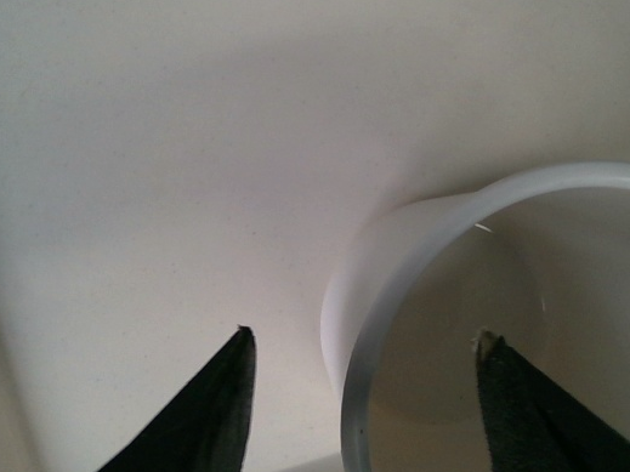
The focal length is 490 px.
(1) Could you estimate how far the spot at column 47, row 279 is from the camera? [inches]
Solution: Approx. 6.4 inches
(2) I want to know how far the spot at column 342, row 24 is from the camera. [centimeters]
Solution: Approx. 17.0 centimeters
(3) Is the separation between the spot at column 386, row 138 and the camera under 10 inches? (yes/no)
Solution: Yes
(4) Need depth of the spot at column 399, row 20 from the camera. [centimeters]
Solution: Approx. 17.2 centimeters
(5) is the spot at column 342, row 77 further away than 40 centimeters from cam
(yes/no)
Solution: No
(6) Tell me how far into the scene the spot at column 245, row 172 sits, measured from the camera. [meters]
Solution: Approx. 0.168 meters
